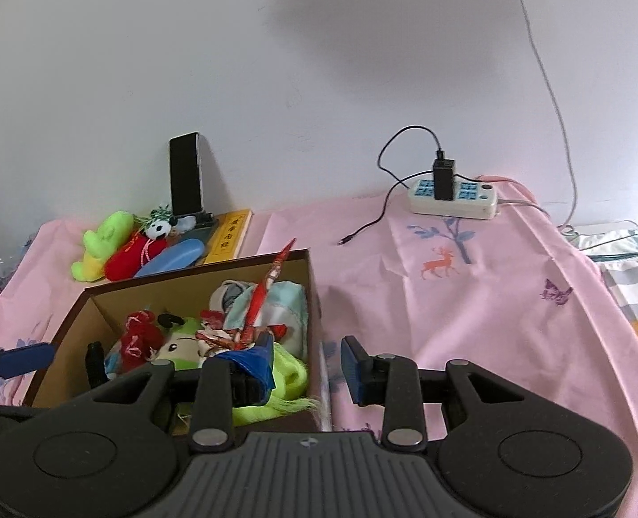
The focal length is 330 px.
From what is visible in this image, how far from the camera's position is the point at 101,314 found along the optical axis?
39.6 centimetres

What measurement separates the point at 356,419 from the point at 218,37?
0.641m

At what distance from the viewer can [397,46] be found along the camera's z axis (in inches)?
19.90

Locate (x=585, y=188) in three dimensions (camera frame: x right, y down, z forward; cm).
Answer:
(69.1, -18.1, 63.9)

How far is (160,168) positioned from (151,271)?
255 millimetres

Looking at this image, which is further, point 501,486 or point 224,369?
point 224,369

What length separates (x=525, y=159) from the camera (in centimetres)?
61.7

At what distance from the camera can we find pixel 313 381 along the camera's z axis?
9.32 inches

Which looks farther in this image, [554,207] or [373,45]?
[554,207]

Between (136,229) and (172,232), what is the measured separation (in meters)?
0.142

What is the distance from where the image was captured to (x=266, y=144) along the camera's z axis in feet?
2.043

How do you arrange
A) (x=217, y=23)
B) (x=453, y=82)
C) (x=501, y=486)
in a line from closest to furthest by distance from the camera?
(x=501, y=486), (x=217, y=23), (x=453, y=82)

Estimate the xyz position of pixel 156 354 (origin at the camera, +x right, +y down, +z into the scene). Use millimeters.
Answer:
(-174, 103, 316)

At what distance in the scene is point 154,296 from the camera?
1.271 feet

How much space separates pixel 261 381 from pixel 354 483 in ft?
0.189

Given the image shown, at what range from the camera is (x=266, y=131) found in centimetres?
60.8

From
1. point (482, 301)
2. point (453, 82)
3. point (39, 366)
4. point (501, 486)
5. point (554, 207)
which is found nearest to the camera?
point (501, 486)

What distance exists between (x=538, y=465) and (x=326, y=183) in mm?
657

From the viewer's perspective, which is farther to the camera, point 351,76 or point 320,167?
point 320,167

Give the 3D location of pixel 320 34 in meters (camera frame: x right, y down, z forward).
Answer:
(0.005, -0.403, 0.498)

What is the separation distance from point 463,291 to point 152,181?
65.3cm

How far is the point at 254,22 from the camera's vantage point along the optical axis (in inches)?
18.96

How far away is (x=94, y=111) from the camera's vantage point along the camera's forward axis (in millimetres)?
554
